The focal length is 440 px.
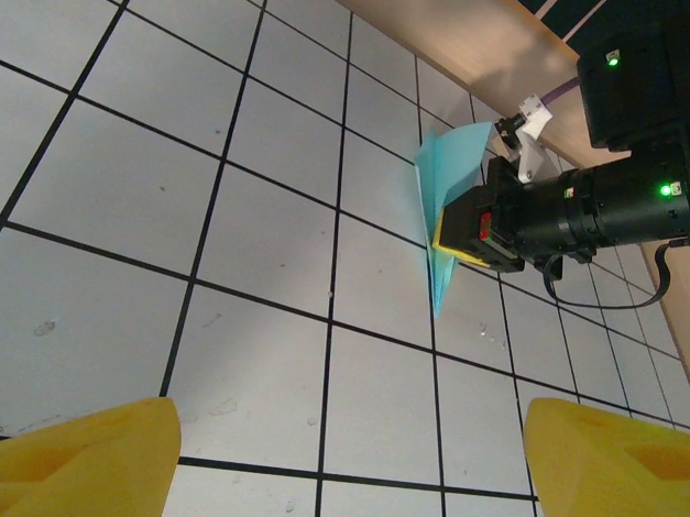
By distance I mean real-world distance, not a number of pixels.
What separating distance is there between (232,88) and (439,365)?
28.1cm

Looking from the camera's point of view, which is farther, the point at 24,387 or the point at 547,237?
the point at 547,237

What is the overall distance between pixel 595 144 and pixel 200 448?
29.5 cm

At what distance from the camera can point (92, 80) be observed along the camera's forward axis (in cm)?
28.5

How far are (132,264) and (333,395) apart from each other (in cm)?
14.9

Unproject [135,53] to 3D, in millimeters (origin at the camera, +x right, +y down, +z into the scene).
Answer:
(-152, -149, 314)

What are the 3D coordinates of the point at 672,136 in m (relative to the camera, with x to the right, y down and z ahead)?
(0.187, -0.069, 0.246)

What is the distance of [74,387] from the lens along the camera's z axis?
0.683 ft

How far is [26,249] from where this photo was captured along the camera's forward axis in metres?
0.222

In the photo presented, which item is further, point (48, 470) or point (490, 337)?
point (490, 337)

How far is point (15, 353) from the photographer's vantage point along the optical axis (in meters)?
0.201

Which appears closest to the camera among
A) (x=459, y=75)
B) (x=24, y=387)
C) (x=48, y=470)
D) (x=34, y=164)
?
(x=48, y=470)

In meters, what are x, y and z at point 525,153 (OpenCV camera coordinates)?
(0.147, -0.085, 0.352)

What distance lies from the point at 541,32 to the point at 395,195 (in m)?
0.350

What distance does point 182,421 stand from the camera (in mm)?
228

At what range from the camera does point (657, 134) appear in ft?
0.818

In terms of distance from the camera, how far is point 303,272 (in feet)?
1.033

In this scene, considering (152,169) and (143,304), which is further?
(152,169)

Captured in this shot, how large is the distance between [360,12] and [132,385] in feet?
1.635

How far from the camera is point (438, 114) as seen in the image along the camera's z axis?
20.83 inches

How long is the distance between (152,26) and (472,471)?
41.8 centimetres

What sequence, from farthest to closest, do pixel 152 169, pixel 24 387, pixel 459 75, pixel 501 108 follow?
pixel 501 108 → pixel 459 75 → pixel 152 169 → pixel 24 387

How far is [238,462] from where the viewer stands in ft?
0.773
